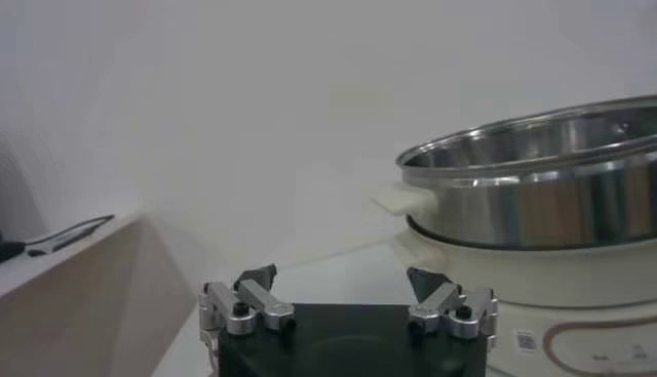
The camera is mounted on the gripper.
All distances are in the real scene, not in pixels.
| pixel [383, 273] / pixel [371, 27] distance | 47.7 cm |
| pixel [147, 276]/pixel [529, 348] closer to camera | pixel [529, 348] |
| distance from pixel [147, 276] to pixel [226, 77] | 46.6 cm |
| measured depth of pixel [383, 273] | 61.4 cm |
